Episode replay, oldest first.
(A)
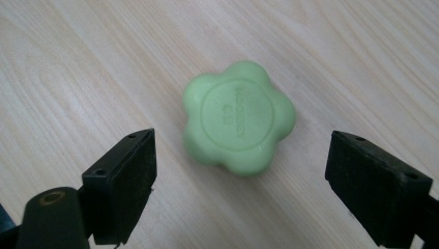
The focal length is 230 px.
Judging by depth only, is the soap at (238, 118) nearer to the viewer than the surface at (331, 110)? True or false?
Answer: true
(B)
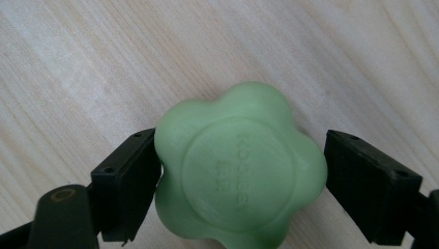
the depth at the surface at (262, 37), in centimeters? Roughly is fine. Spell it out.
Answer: eleven centimetres
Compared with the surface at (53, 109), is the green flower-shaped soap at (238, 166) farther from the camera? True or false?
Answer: false
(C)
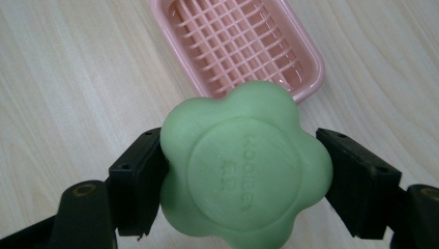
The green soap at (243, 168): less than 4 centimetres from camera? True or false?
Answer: false
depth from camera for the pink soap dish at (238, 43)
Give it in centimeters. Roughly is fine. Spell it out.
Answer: seventeen centimetres
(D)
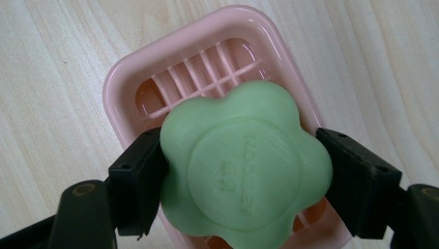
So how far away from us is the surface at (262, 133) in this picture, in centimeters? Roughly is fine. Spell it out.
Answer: six centimetres
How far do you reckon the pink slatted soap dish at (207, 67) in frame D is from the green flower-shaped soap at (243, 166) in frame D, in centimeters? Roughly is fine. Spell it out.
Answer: six centimetres
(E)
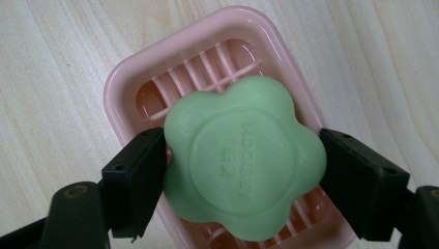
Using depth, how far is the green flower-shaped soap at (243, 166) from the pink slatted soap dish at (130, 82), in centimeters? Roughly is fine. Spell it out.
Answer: six centimetres
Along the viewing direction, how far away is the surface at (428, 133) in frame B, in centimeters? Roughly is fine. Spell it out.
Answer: eleven centimetres
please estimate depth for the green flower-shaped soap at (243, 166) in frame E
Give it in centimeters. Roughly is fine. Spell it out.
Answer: seven centimetres
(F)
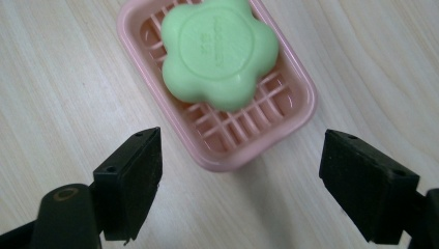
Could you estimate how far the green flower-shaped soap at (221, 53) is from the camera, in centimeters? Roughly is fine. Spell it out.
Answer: eleven centimetres
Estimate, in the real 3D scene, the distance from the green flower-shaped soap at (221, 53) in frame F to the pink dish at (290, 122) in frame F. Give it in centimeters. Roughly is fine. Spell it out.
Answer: six centimetres
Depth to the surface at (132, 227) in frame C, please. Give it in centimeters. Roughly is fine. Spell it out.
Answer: seven centimetres
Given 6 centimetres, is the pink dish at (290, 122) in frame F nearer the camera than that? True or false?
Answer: false
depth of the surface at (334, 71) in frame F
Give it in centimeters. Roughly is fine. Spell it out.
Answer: sixteen centimetres
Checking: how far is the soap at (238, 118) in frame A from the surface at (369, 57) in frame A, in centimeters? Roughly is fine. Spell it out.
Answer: eleven centimetres
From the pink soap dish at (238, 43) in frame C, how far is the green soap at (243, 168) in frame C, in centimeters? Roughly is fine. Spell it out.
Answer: thirteen centimetres
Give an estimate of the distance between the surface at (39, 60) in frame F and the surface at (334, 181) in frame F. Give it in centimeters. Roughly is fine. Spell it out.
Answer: twenty-one centimetres
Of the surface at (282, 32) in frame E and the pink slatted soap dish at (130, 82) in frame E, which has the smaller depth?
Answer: the pink slatted soap dish at (130, 82) in frame E
